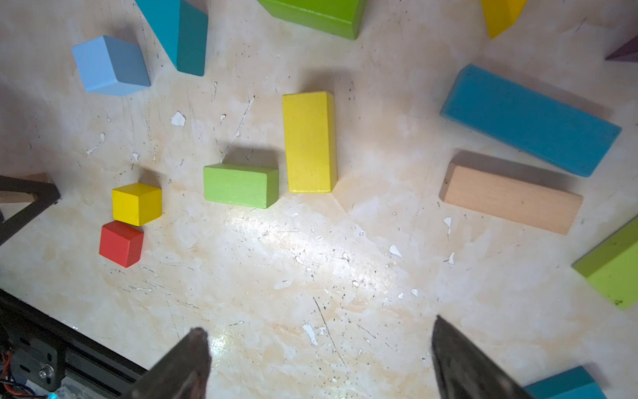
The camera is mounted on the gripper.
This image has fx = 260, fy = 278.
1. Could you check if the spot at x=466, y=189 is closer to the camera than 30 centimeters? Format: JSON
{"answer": true}
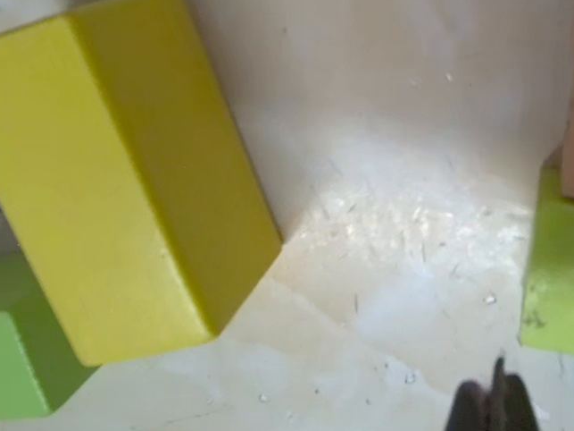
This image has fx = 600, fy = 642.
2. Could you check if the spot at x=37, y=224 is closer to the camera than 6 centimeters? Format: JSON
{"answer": false}
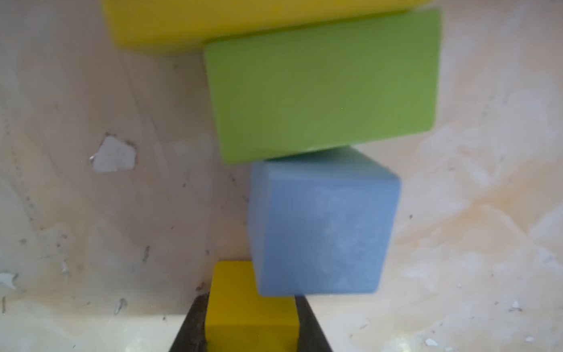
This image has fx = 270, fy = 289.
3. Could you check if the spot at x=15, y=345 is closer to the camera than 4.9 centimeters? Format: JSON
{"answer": false}
